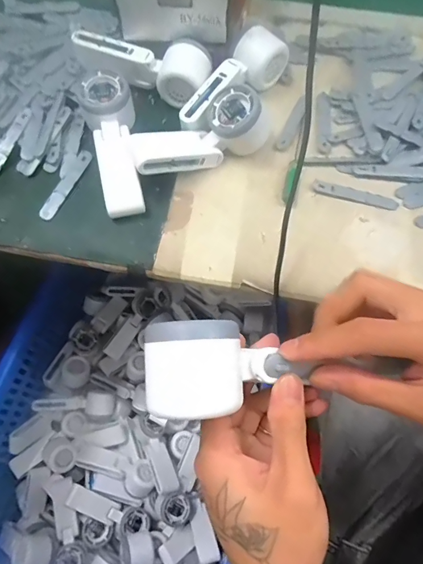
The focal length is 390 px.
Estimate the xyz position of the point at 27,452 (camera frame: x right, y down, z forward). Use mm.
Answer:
(-364, 338, 769)

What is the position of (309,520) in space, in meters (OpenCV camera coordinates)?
(0.055, 0.133, 0.216)

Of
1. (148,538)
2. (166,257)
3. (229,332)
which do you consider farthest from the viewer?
(148,538)

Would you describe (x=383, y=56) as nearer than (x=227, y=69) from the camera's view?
No

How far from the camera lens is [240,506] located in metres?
0.221

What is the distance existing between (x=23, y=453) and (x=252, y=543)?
2.304ft

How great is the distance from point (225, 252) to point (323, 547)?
0.868 feet

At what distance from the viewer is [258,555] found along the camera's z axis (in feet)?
0.714

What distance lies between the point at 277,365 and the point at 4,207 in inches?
13.80

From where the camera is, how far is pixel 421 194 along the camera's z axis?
42.7 cm

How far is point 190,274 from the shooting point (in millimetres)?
396

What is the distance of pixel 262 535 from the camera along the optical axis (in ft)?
0.710

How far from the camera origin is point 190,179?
433 mm

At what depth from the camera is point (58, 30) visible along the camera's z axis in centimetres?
49.5

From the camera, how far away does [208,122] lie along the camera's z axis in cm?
42.1

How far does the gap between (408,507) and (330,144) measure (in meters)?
0.411

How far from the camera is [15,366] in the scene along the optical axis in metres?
0.700

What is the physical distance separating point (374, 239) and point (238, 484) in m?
0.292

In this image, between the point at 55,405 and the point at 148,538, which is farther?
the point at 55,405

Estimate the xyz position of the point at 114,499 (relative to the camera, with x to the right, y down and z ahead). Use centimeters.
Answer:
(-18.3, 41.2, 73.5)

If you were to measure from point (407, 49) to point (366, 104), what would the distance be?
0.122 meters

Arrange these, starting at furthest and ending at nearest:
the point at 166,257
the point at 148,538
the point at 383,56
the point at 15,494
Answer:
1. the point at 15,494
2. the point at 148,538
3. the point at 383,56
4. the point at 166,257

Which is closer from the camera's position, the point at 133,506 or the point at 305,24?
the point at 305,24
